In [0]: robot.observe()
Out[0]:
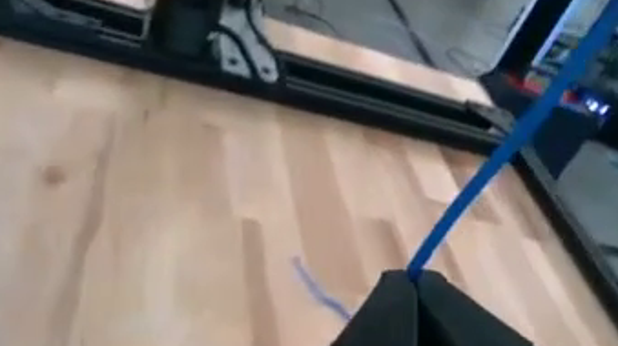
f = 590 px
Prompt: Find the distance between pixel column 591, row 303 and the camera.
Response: 476 mm

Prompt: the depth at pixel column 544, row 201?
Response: 574 mm

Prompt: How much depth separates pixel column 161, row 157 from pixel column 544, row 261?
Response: 77 mm

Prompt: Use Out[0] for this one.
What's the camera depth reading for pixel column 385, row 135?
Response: 574 mm

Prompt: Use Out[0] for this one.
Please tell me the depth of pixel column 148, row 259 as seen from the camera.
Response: 349 mm

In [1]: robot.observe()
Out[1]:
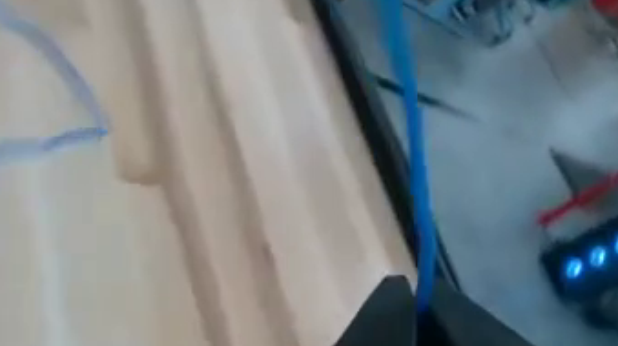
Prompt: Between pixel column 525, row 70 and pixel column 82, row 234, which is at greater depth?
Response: pixel column 525, row 70

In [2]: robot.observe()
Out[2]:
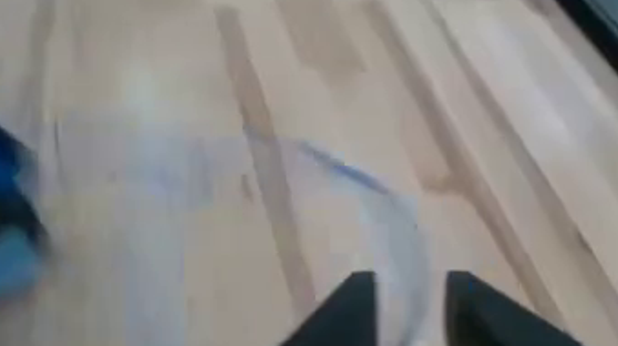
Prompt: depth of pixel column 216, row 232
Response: 257 mm

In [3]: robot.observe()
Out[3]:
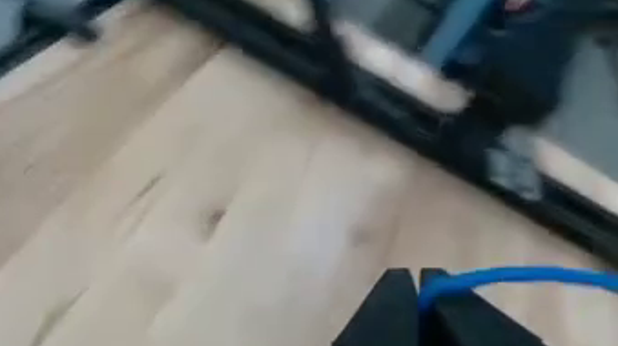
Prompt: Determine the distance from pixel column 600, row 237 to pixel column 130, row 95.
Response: 479 mm

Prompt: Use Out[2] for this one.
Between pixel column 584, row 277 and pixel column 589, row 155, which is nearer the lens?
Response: pixel column 584, row 277

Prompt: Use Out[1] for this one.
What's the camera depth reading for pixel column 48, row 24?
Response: 329 mm

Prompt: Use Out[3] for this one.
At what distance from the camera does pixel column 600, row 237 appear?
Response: 593 mm

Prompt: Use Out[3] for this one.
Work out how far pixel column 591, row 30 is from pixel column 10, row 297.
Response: 472 mm

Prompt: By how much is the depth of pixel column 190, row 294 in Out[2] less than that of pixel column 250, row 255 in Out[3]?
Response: 178 mm

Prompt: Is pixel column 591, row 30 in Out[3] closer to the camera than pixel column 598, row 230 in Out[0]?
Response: yep

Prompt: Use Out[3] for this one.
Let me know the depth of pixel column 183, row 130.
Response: 471 mm

